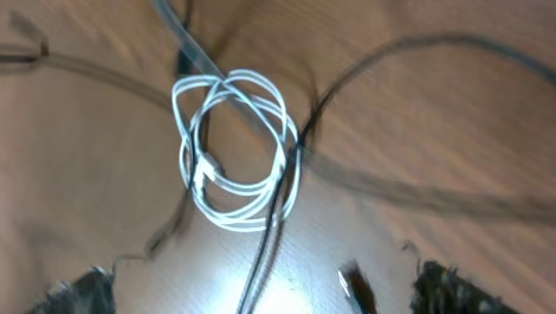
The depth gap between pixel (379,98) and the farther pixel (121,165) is 75 mm.
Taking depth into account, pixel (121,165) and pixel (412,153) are 257 mm apart.
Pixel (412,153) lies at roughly 271 mm from the camera.
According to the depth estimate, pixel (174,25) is 352 mm from the camera.
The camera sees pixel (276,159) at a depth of 305 mm.
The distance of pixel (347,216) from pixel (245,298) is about 105 mm.
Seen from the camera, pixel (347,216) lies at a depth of 281 mm.
